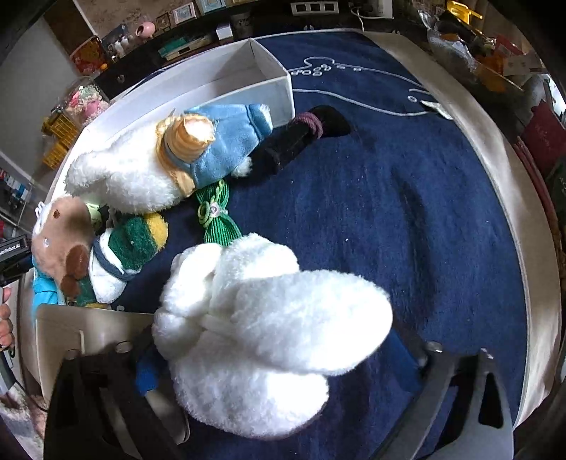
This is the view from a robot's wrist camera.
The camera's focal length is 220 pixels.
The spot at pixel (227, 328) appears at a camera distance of 6.1 centimetres.
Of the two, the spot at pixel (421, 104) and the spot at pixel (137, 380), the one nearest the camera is the spot at pixel (137, 380).
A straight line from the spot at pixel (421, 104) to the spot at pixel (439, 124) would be 3.3 centimetres long.
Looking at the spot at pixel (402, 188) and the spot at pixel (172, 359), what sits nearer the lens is the spot at pixel (172, 359).
